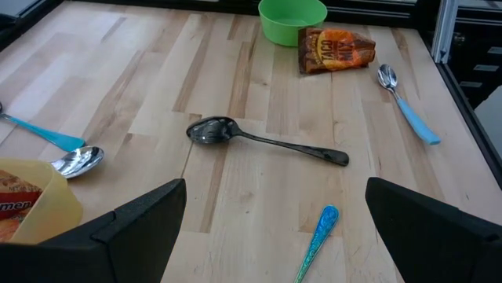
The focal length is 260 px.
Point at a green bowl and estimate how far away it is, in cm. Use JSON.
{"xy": [286, 15], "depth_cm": 48.1}
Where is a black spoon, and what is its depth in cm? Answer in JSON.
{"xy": [213, 130], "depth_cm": 31.5}
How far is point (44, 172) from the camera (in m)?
0.222
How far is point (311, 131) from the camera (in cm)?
33.3
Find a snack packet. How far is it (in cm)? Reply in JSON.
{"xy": [333, 49], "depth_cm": 40.2}
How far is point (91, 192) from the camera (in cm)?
27.1
